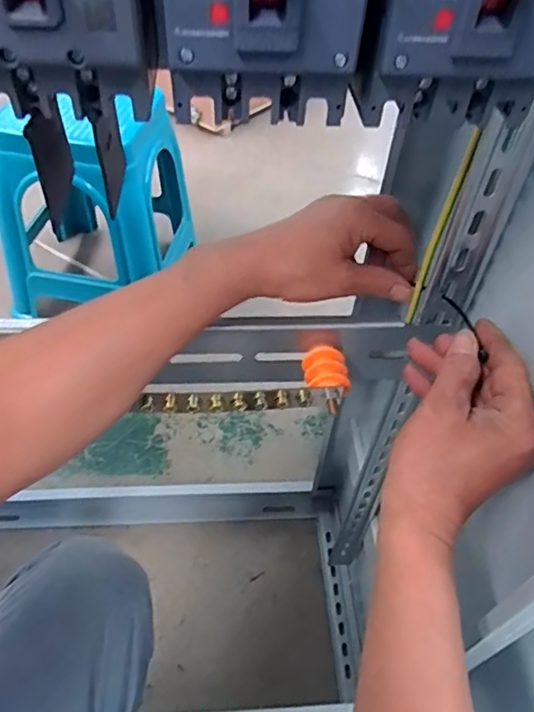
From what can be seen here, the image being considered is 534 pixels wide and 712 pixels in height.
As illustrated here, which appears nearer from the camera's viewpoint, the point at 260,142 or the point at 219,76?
the point at 219,76

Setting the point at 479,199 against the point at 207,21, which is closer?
the point at 207,21

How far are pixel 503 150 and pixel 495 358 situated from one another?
129 mm

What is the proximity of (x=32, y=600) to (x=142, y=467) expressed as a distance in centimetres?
57.3

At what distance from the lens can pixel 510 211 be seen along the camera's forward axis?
35.9cm

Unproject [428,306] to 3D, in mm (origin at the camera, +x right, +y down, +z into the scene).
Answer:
(126, -38, 415)

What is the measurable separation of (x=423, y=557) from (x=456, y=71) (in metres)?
0.239

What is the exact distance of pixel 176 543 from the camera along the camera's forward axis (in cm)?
93.8

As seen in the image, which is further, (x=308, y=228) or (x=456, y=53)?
(x=308, y=228)

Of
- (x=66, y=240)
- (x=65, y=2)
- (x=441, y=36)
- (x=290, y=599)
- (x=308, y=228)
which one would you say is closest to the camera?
(x=65, y=2)

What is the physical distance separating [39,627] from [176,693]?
1.505ft

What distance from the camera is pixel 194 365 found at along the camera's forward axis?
17.75 inches

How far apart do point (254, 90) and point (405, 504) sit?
23.4 cm

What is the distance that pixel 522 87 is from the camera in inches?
9.16

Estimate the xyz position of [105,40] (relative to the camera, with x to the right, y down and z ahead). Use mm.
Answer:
(-60, -117, 199)

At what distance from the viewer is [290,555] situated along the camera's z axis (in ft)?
3.018

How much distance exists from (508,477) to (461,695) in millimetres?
121

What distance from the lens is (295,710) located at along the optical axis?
0.601 m

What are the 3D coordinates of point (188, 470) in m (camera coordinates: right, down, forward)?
(-0.149, 0.217, 1.017)

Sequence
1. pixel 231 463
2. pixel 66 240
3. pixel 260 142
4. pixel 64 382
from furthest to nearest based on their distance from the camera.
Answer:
pixel 260 142 > pixel 66 240 > pixel 231 463 > pixel 64 382

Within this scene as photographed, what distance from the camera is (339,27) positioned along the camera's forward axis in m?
0.200

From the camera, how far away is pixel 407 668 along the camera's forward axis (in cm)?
27.4

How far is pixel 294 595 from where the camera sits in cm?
89.0
